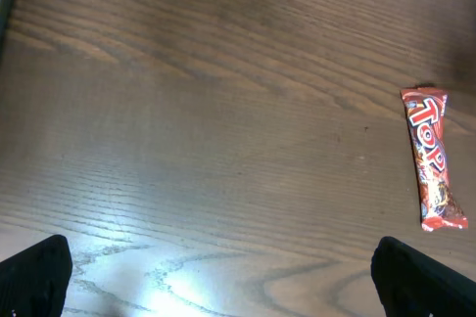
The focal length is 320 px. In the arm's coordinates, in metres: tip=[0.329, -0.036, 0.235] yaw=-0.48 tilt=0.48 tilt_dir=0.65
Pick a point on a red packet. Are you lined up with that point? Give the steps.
Red packet: at (425, 100)
Going straight down, the gripper lands at: (167, 167)
Offset right in the picture: about 0.308 m
Offset up in the picture: about 0.079 m
Picture right, in the arm's axes = (cos(yaw), sin(yaw)) = (cos(-0.48), sin(-0.48)) = (0.887, -0.462)
Picture up, in the arm's axes = (-sin(yaw), cos(yaw)) = (0.462, 0.887)
Move = offset right * picture right + offset up * picture up = 0.308 * (0.887, -0.462) + 0.079 * (0.462, 0.887) = (0.310, -0.072) m
New position = tip + move = (0.329, -0.036) + (0.310, -0.072) = (0.639, -0.108) m
Length of the move = sqrt(0.310^2 + (-0.072)^2) = 0.318 m
Lined up (within 0.02 m)? 0.318 >= 0.02, so no
